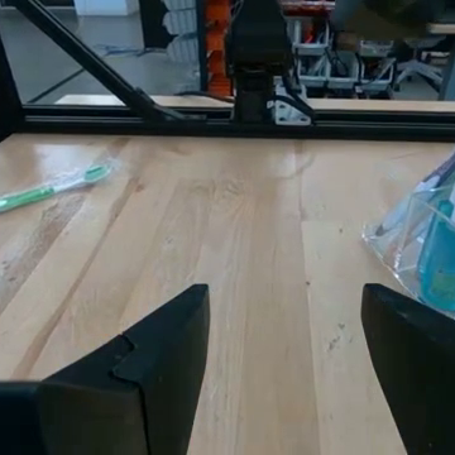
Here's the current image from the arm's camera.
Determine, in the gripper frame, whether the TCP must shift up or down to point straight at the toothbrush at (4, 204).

down

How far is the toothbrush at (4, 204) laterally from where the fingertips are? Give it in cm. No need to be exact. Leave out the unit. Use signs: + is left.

27

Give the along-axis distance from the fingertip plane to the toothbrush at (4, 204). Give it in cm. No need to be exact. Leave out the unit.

31

